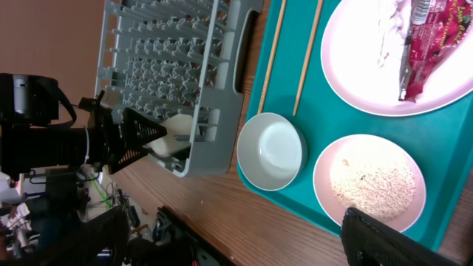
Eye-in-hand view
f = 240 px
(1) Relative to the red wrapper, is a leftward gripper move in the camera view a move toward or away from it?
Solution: Away from
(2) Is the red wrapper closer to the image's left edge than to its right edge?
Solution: No
